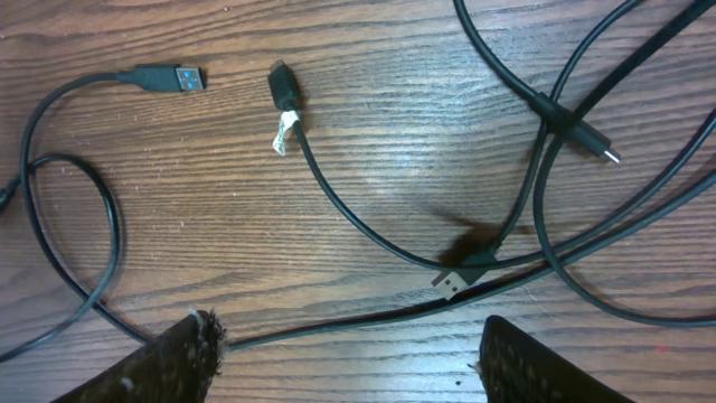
[INFO] the white tag forward distance from tips along the gripper's axis: 4.0 inches
[INFO] the white tag L-R distance from jaws: 1.3 inches left
[INFO] gripper-frame up/down to the white tag: 1.4 inches up
